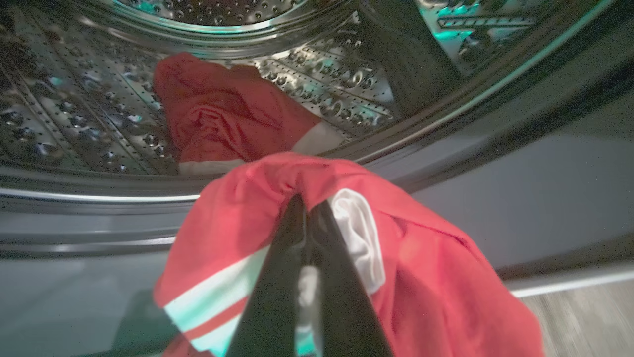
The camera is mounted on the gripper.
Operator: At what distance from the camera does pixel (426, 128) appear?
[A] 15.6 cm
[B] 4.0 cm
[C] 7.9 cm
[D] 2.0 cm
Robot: [A] 15.6 cm
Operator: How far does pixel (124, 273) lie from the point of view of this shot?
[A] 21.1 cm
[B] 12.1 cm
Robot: [B] 12.1 cm
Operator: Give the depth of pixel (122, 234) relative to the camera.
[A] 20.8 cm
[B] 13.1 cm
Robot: [B] 13.1 cm
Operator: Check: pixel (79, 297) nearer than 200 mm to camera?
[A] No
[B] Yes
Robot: [B] Yes
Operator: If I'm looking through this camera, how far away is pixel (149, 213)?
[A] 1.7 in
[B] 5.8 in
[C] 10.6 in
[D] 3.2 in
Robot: [B] 5.8 in
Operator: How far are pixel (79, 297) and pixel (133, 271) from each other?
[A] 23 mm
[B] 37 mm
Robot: [A] 23 mm
